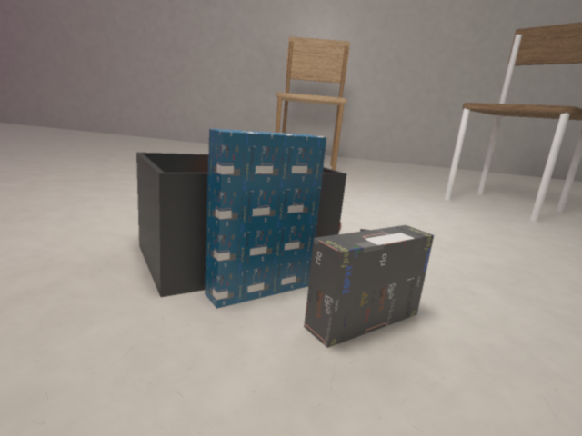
Given pixel (529, 34) and pixel (162, 250), return the one farther from the camera. pixel (529, 34)
Is pixel (199, 249) at less than 320 mm from the camera? no
Find the distance between the box at (260, 213) and the camera. (in millimetres) approx. 596 mm
What's the depth to pixel (359, 416) in millimetres? approx. 409 mm
